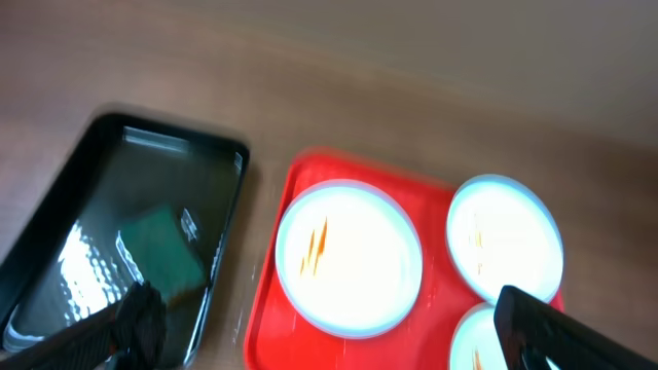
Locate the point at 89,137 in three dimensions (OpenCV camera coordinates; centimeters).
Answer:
(-27.7, -5.6, 38.1)

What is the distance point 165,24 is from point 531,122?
2.314ft

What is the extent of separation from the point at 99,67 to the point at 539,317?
584 mm

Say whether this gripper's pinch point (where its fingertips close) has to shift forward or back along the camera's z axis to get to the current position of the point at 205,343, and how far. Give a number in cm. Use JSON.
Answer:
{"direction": "forward", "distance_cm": 24.5}

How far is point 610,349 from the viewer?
60 millimetres

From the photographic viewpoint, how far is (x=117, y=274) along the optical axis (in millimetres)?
348

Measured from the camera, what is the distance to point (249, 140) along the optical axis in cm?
47.6

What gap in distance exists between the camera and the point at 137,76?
481 mm

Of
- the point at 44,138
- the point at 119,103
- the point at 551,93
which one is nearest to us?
the point at 44,138

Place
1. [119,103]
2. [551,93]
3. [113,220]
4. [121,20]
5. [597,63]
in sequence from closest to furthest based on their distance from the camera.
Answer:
[113,220]
[119,103]
[121,20]
[597,63]
[551,93]

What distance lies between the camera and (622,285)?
1.711ft

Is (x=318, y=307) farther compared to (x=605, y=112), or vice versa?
(x=605, y=112)

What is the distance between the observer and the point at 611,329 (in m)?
0.475

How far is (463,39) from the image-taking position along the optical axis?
552 millimetres

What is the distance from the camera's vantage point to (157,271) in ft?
1.090

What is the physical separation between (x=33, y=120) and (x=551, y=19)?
74.2 centimetres

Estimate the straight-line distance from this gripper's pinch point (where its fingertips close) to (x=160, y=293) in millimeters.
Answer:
291

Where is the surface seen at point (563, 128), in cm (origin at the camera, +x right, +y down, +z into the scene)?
(49.0, -11.9, 69.1)

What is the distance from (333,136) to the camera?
0.519m

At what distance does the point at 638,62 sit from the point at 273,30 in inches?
24.79

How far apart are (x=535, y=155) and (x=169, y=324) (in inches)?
25.61

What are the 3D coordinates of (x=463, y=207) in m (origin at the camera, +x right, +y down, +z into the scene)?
(0.194, 0.031, 0.485)

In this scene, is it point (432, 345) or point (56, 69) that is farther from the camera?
point (56, 69)

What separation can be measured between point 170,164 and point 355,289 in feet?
0.918

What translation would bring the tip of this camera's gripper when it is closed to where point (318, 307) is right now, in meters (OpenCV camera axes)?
(-0.012, 0.107, 0.288)

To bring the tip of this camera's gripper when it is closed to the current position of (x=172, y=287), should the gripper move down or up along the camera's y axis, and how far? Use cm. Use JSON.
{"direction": "down", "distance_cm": 6.7}

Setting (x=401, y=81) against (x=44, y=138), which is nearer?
(x=44, y=138)
